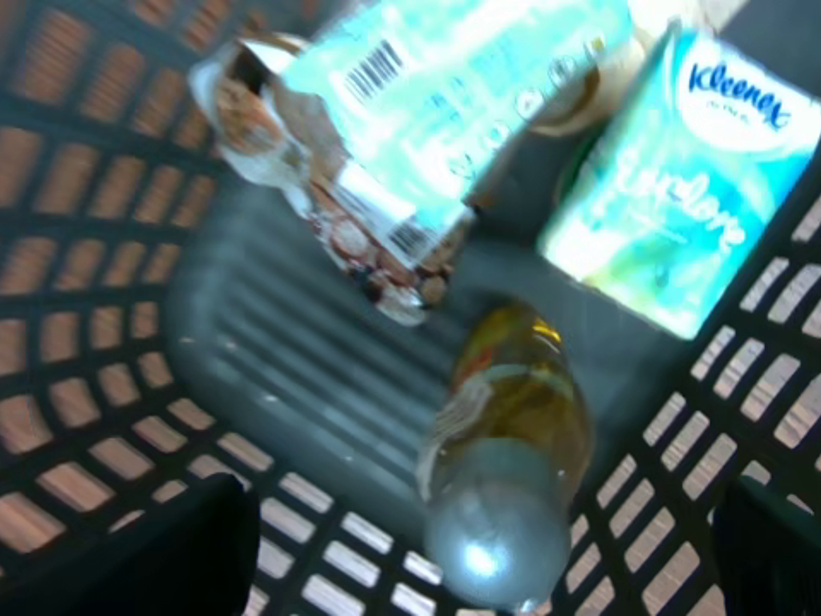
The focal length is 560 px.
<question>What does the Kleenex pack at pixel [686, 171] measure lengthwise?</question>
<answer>Measured end to end, the Kleenex pack at pixel [686, 171] is approximately 2.9 inches.</answer>
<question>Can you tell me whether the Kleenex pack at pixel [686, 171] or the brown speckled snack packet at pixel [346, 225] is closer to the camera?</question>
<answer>From the camera's viewpoint, the closer of the Kleenex pack at pixel [686, 171] and the brown speckled snack packet at pixel [346, 225] is the Kleenex pack.</answer>
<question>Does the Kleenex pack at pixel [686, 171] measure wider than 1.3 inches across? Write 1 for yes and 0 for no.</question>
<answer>1</answer>
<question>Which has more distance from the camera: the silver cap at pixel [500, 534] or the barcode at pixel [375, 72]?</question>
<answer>Seen from the camera, of the barcode at pixel [375, 72] and the silver cap at pixel [500, 534] the further one is the barcode.</answer>
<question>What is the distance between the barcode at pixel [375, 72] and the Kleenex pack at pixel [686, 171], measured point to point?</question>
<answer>The Kleenex pack at pixel [686, 171] lies at a distance from the barcode at pixel [375, 72] of about 4.7 inches.</answer>
